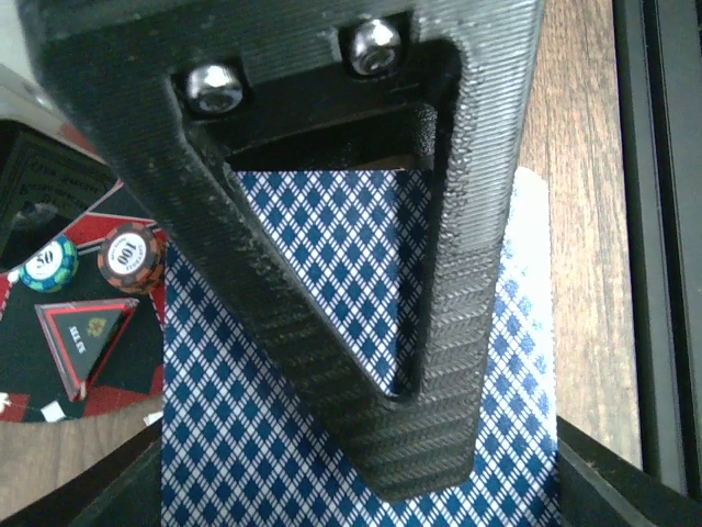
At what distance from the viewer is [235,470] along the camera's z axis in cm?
6.2

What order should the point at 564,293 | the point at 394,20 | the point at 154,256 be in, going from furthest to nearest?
1. the point at 154,256
2. the point at 564,293
3. the point at 394,20

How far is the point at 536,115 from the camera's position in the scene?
10.33 inches

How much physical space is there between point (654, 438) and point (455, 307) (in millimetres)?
225

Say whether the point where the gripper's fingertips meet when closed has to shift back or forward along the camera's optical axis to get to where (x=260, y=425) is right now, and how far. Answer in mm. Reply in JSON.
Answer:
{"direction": "back", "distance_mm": 28}

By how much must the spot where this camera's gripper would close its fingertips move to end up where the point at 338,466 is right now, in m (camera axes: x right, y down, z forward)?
(-0.003, -0.004, -0.028)

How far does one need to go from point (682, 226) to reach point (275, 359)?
0.262 meters

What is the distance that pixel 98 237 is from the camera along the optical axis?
0.955 feet

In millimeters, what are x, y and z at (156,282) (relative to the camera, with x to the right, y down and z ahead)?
(-126, 10, 270)

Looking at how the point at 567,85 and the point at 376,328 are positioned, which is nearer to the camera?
the point at 376,328

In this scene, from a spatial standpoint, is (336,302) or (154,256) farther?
(154,256)

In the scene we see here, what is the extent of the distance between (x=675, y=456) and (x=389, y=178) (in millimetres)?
233

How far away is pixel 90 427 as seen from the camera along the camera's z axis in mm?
263

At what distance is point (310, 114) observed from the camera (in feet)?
0.198

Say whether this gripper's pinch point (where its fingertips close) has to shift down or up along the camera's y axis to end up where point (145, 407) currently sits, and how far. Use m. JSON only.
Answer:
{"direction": "down", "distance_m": 0.051}

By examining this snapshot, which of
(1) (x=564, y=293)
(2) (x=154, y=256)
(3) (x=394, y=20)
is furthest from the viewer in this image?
(2) (x=154, y=256)

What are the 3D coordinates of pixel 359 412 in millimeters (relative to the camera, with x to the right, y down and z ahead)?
(0, 19, 56)

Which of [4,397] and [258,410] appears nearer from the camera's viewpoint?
[258,410]

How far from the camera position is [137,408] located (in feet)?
0.856

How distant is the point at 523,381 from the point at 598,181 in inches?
8.80

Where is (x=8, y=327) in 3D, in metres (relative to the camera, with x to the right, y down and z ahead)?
(-0.234, 0.041, 0.286)

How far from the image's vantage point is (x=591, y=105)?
25.8 centimetres

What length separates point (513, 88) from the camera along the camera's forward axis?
0.162 feet

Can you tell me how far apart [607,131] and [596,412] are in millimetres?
161

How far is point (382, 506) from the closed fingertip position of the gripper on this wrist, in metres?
0.029

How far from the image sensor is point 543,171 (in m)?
0.254

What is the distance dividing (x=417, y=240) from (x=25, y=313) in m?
0.321
